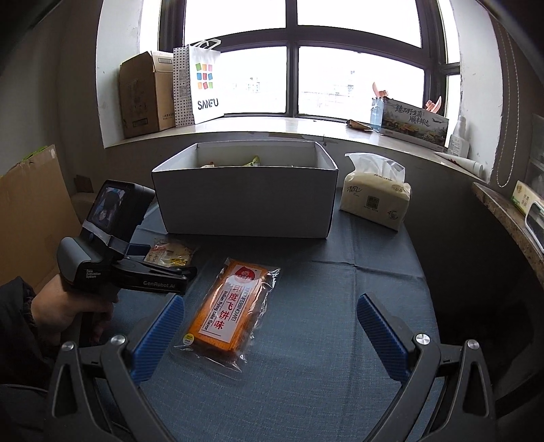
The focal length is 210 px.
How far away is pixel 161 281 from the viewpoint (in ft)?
0.634

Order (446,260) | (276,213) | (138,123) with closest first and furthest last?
(276,213) < (446,260) < (138,123)

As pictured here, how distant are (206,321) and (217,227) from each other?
17.5cm

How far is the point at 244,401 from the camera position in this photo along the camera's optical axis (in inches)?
5.81

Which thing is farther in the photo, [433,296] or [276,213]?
[433,296]

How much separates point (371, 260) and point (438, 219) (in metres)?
0.395

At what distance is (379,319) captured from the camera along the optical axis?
82mm

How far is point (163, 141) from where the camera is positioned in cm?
59.0

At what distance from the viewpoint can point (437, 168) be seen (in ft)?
1.322

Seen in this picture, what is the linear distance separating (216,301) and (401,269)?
10.87 inches

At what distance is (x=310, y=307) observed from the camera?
0.776 feet

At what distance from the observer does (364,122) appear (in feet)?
2.852

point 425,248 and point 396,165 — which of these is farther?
point 425,248

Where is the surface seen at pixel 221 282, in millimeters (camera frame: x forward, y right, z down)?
(254, -59, 59)

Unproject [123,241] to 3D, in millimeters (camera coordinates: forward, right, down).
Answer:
(166, -139, 6)

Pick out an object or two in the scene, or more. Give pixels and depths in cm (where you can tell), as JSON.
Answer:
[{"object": "wide window", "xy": [354, 78]}, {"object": "white shopping bag", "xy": [201, 85], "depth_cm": 75.4}, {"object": "worktop", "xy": [340, 306], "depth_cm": 23.4}, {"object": "cardboard carton", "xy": [145, 95], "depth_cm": 63.0}, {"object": "printed tissue box", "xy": [413, 124], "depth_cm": 58.0}, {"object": "open white box", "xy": [245, 207], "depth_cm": 31.9}]

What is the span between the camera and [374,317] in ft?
0.284

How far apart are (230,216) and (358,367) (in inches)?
10.91
